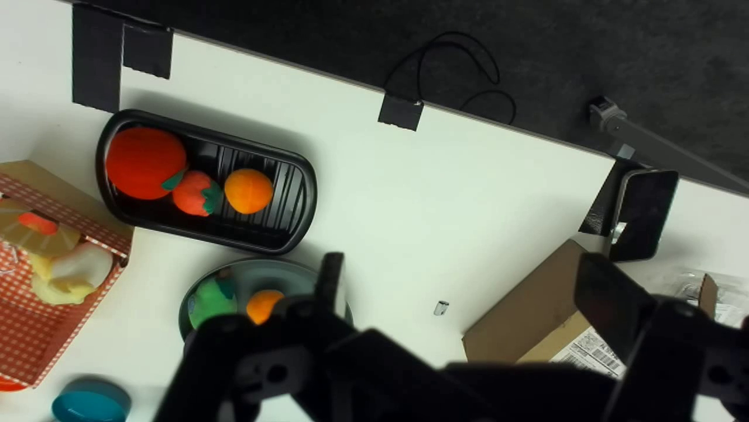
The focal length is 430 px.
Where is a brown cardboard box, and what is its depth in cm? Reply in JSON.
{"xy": [531, 324], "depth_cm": 60.9}
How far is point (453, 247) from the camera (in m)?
0.64
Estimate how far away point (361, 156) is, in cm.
55.5
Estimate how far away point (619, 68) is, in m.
1.42
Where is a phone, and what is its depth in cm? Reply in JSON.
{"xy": [648, 185], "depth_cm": 58.8}
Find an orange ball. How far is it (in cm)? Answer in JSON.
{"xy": [248, 186], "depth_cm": 52.2}
